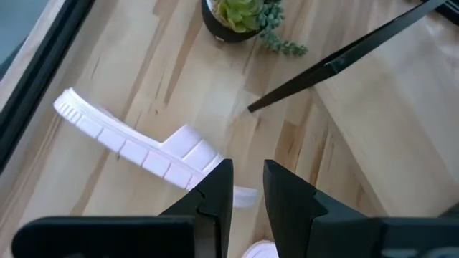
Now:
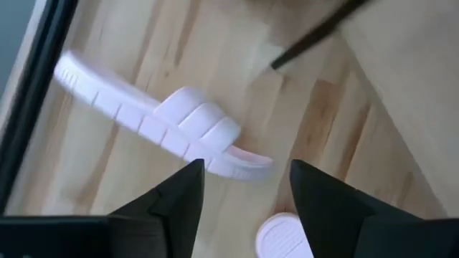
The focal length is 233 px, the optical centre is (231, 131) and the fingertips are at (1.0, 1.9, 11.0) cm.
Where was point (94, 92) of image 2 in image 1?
[99, 128]
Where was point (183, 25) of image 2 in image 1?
[172, 71]
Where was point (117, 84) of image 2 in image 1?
[116, 120]
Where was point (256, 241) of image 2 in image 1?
out of view
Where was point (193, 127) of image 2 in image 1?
[196, 160]
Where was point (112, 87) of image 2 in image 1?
[117, 124]
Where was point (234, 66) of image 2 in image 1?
[217, 108]
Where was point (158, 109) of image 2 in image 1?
[163, 144]
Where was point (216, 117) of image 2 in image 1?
[214, 152]
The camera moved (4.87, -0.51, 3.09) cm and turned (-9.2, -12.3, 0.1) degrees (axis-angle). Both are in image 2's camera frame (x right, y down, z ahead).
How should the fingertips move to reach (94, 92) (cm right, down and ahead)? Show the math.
In image 1: (99, 128)
Lens distortion: small
With the camera's turn undone = (99, 128) rotated by (9.2, 12.3, -0.1) degrees = (157, 92)
Parallax in x = 157 - 94 = 63 px
Pixels from centre = 157 - 231 = -74 px
Depth = (focal length · move right - pixels from centre · move ahead) / parallax = (233 · 4.87 - (-74) · 3.09) / 63 = (1134.71 - (-228.66)) / 63 = 1363.37 / 63 = 21.6 cm
Right of the camera = (x - centre x) · depth / focal length = (94 - 231) · 21.6 / 233 = -12.7 cm
Down from the camera = (y - centre y) · depth / focal length = (92 - 131) · 21.6 / 233 = -3.6 cm
From the fingertips = (right, down, depth) - fingertips = (-12.7, -3.6, 21.6) - (1.0, 1.9, 11.0) = (-13.7, -5.5, 10.6) cm
Would closing now pinch that exact spot? no
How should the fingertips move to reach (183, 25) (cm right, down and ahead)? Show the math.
In image 1: (172, 71)
Lens distortion: small
With the camera's turn undone = (172, 71) rotated by (9.2, 12.3, -0.1) degrees = (221, 32)
Parallax in x = 221 - 183 = 38 px
Pixels from centre = 221 - 231 = -10 px
Depth = (focal length · move right - pixels from centre · move ahead) / parallax = (233 · 4.87 - (-10) · 3.09) / 38 = (1134.71 - (-30.9)) / 38 = 1165.61 / 38 = 30.7 cm
Right of the camera = (x - centre x) · depth / focal length = (183 - 231) · 30.7 / 233 = -6.3 cm
Down from the camera = (y - centre y) · depth / focal length = (25 - 131) · 30.7 / 233 = -14.0 cm
From the fingertips = (right, down, depth) - fingertips = (-6.3, -14.0, 30.7) - (1.0, 1.9, 11.0) = (-7.3, -15.9, 19.7) cm
Would closing now pinch that exact spot? no
